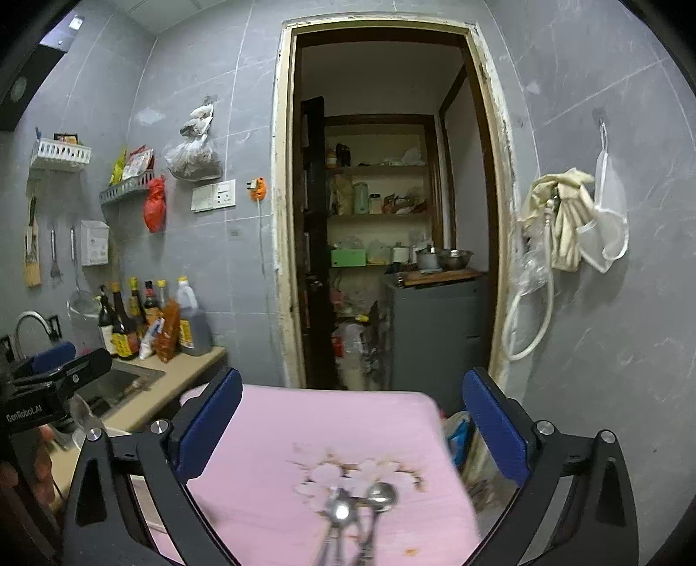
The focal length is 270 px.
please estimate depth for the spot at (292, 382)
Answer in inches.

34.1 inches

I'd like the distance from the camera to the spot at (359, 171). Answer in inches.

77.8 inches

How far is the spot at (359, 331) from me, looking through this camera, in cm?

181.5 centimetres

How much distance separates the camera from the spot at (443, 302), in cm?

114.9 centimetres

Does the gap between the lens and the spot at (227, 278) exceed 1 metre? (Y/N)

N

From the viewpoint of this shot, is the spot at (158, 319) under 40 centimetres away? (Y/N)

N

